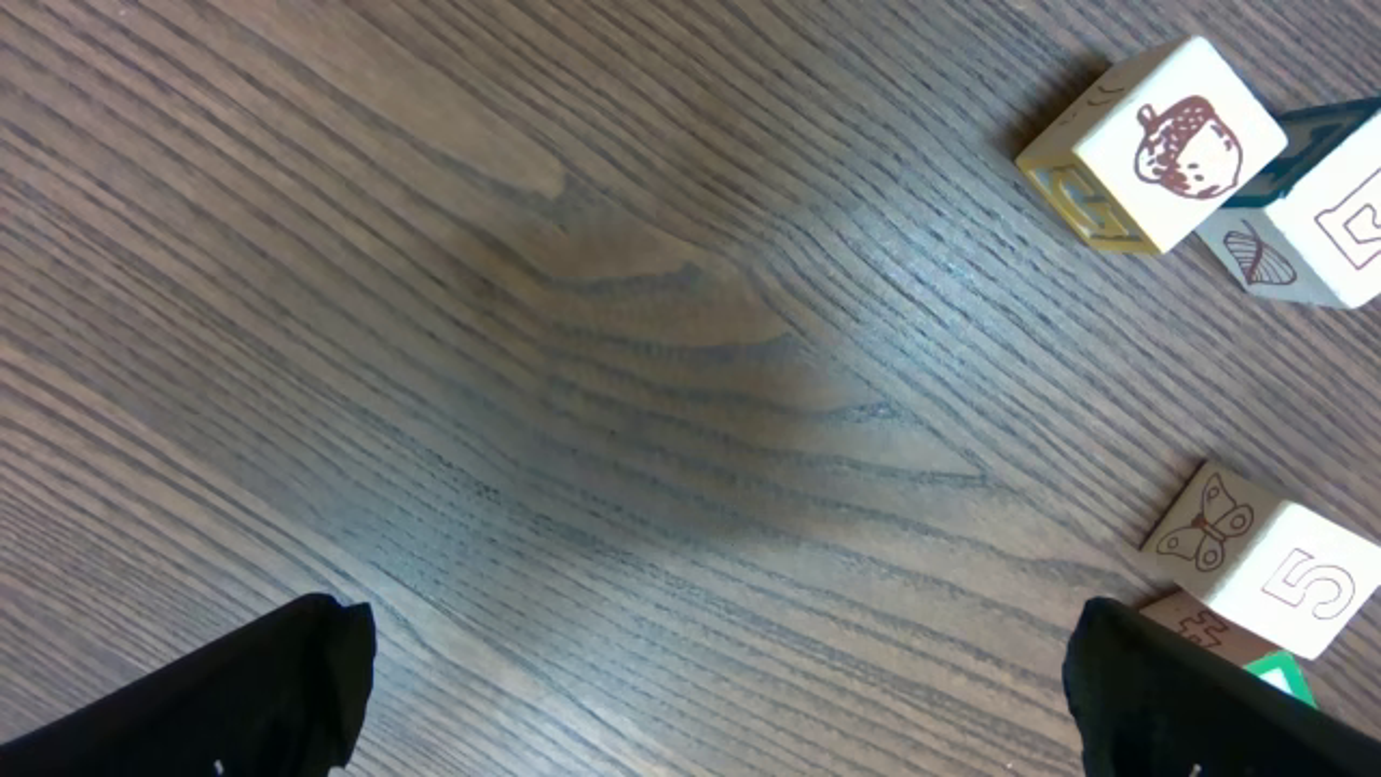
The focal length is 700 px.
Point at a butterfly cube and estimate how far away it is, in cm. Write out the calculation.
Location: (1267, 562)
Edge pixels: (1232, 622), (1294, 503)
Span in the image = √((1294 − 1232)² + (622 − 503)²) = 134 px
Real span ≈ 3.1 cm
Depth = focal length × real span / span in the image = 700 × 3.1 / 134 = 16.2 cm
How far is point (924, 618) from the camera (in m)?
0.197
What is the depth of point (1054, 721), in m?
0.204
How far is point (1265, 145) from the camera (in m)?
0.137
